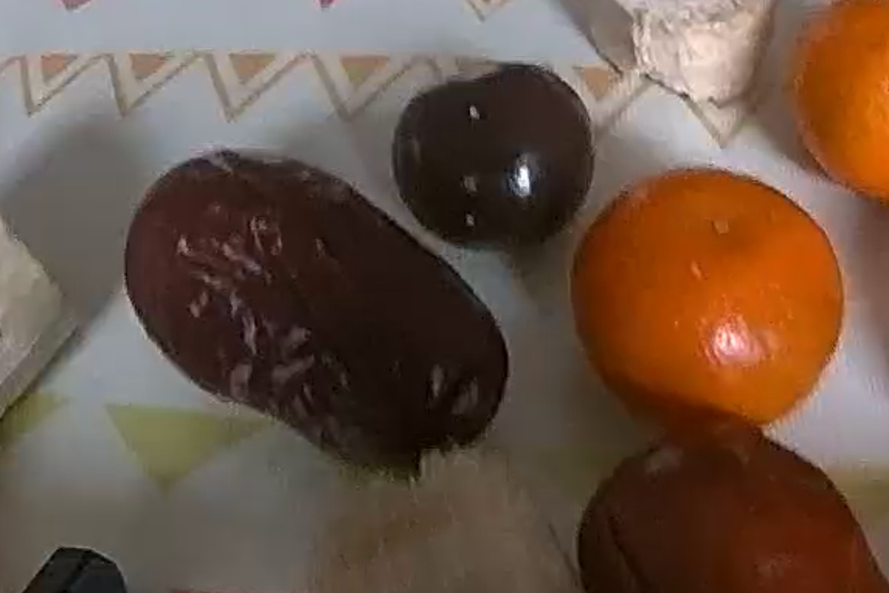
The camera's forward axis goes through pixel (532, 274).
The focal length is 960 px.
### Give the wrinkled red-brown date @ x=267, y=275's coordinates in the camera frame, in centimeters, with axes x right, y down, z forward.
(-3.0, -0.1, 10.5)

